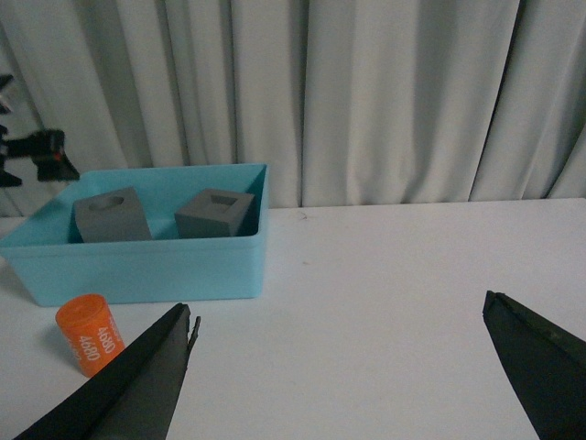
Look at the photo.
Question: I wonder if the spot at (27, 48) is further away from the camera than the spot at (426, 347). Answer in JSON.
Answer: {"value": true}

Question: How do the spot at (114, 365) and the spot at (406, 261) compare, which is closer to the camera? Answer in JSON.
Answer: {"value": "spot at (114, 365)"}

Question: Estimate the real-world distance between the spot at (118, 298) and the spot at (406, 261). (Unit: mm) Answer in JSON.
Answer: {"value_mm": 414}

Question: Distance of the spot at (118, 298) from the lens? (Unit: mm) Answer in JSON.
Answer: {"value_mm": 485}

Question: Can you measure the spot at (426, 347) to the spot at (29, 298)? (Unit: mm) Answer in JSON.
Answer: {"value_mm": 532}

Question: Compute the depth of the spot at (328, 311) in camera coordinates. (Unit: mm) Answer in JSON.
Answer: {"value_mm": 469}

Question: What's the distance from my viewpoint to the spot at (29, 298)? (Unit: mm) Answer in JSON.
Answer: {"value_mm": 507}

